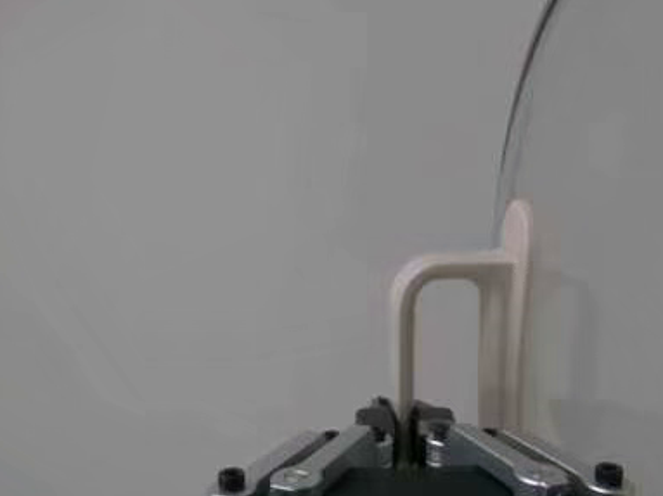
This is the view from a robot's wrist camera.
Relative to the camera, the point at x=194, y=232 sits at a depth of 55.0 cm.
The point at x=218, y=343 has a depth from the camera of 56.0 cm.
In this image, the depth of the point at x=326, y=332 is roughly 54.4 cm.
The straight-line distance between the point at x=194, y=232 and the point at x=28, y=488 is 35.2 cm.
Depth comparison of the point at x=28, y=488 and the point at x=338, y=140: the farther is the point at x=28, y=488.
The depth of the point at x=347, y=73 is 50.9 cm.
